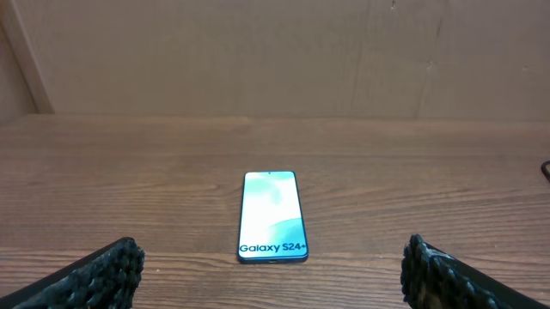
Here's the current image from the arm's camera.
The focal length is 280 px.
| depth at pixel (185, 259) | 29.0 cm |
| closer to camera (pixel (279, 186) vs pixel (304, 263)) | Pixel (304, 263) |
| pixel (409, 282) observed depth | 9.5 cm |
